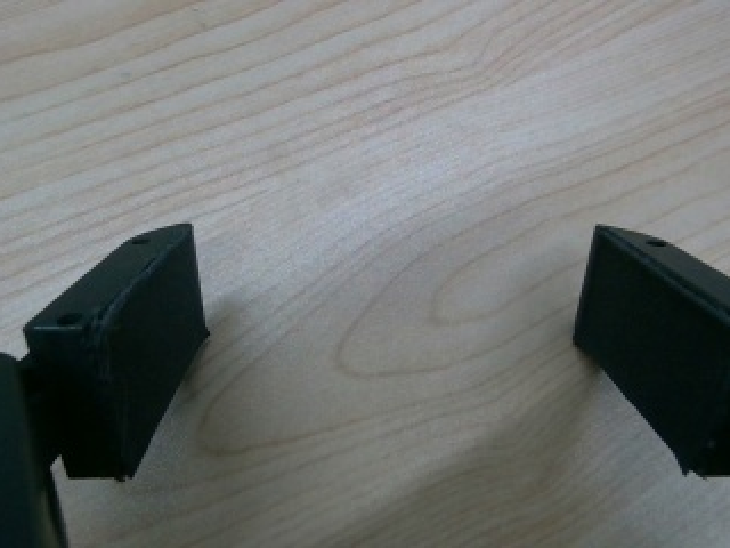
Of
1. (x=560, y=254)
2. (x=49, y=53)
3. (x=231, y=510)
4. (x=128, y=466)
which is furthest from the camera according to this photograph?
(x=49, y=53)

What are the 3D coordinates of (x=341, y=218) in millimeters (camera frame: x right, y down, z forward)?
(-5, -13, 113)

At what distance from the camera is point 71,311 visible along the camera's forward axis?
0.205ft

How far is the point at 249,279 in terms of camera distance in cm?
10.6

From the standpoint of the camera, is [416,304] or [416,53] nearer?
[416,304]

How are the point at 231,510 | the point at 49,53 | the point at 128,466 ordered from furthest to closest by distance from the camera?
the point at 49,53 > the point at 231,510 > the point at 128,466

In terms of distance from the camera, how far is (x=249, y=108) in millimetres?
125

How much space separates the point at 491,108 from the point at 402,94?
0.90 inches

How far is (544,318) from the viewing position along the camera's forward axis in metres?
0.104

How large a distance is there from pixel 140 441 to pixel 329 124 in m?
0.085

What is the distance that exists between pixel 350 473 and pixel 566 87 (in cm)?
10.9

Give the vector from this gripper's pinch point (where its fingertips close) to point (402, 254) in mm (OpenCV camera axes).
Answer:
(4, 0, 1)

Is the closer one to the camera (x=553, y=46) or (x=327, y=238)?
(x=327, y=238)

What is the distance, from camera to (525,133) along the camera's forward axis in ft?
0.405

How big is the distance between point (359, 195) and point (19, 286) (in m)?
0.076

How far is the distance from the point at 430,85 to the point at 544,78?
31 millimetres

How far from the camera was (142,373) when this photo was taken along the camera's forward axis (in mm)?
70

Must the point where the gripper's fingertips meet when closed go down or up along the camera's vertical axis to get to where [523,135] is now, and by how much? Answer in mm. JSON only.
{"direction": "up", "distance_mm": 30}

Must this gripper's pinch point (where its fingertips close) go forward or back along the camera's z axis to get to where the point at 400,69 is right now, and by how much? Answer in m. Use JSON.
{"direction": "forward", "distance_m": 0.024}

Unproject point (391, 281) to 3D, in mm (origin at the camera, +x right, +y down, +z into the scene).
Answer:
(6, 2, 106)

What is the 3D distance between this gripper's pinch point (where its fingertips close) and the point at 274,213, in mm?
26

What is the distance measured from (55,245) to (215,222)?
0.116ft

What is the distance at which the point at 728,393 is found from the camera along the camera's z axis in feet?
0.208

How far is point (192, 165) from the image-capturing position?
118 mm

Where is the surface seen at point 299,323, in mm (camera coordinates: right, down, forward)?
(-13, 10, 102)

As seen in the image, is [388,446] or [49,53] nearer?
[388,446]

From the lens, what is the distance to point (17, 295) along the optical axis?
0.103 meters
